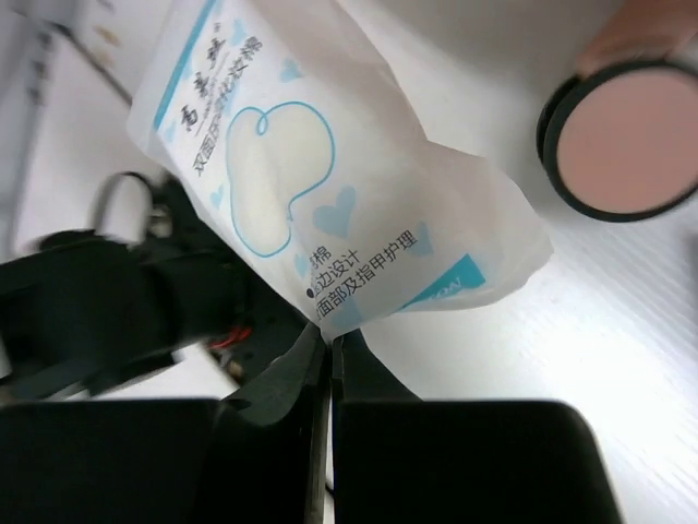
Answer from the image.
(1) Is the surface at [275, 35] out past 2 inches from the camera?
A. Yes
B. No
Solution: A
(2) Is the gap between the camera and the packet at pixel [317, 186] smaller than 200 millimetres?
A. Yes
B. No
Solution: A
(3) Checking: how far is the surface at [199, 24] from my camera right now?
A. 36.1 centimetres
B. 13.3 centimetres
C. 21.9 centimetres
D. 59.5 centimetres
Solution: B
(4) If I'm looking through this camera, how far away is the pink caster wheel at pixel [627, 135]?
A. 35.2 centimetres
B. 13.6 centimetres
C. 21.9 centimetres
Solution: B
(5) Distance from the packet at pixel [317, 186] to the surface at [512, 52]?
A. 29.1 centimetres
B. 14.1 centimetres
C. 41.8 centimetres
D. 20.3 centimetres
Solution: B
